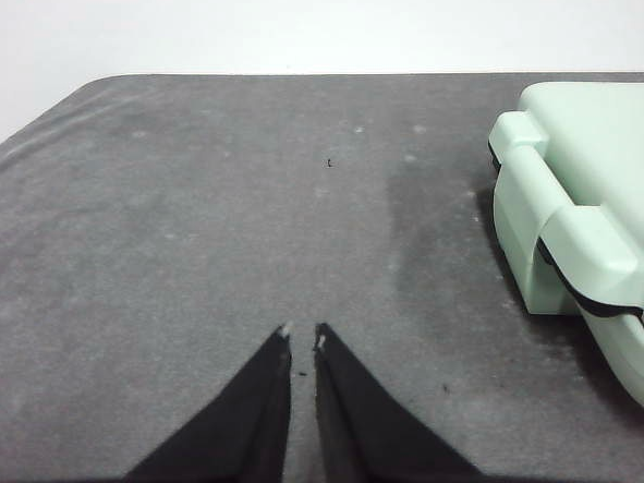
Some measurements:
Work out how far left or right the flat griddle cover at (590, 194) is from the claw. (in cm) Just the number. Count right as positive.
14.2
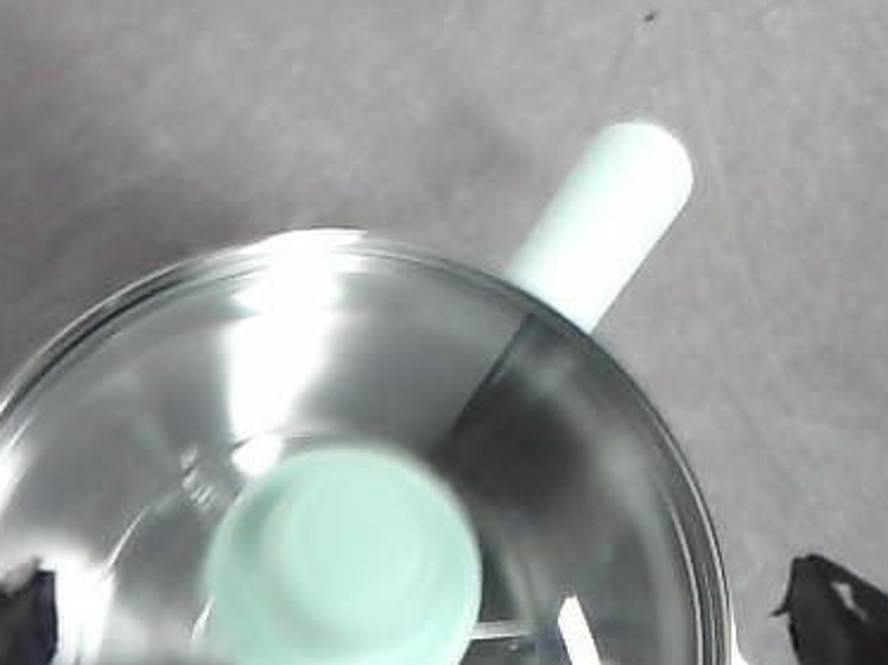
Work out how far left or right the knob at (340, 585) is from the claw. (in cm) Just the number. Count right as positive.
-1.4
